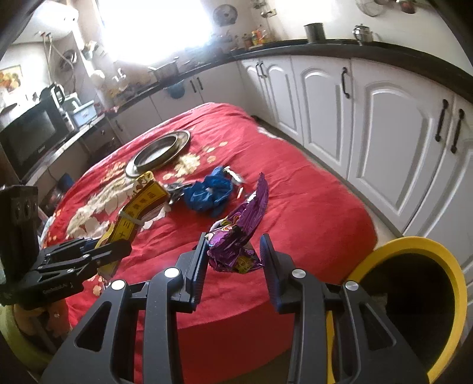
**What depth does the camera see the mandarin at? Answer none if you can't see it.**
none

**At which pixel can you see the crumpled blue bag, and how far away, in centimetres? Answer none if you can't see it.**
(207, 192), 23.9 cm

